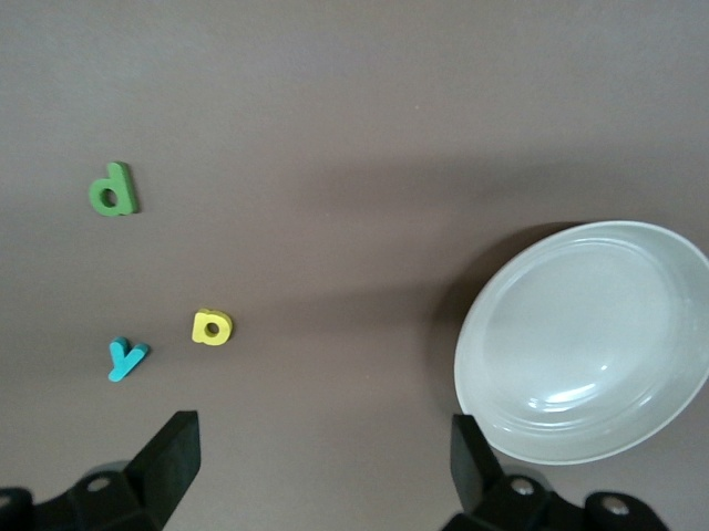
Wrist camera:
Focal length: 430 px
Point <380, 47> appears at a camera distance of 25.4cm.
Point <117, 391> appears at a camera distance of 31.9cm.
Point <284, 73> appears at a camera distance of 25.6cm.
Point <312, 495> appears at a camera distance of 36.5cm.
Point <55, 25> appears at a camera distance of 24.0cm.
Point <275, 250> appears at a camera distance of 29.1cm.
